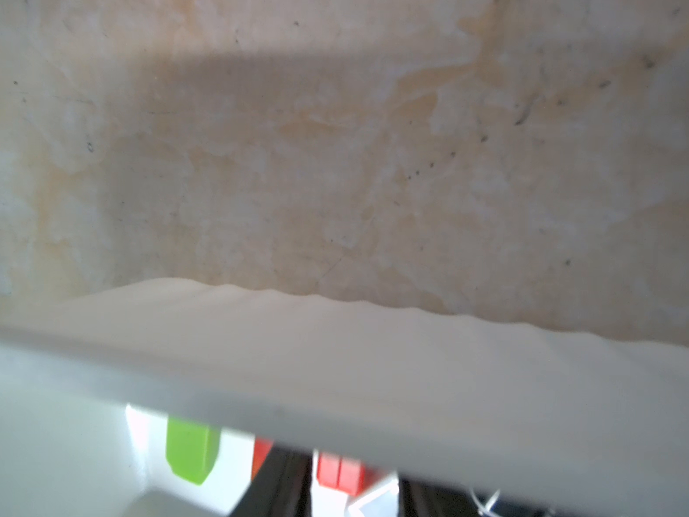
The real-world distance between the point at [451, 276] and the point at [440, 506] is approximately 5.5 cm.
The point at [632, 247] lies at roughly 8.2 cm from the camera.
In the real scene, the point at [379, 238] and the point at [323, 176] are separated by 2.6 cm, point to point.
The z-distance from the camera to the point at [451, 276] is 9.3 cm.
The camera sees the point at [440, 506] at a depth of 5.9 cm.
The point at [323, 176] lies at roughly 9.5 cm from the camera.
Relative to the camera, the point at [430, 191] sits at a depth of 8.9 cm.
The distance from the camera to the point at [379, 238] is 9.5 cm.
